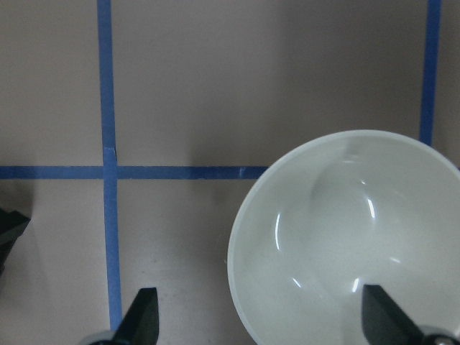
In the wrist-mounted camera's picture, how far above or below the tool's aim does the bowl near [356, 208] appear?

up by 0.8 in

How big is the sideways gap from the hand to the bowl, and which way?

right by 3.2 in

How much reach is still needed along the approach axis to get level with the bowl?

3.7 in

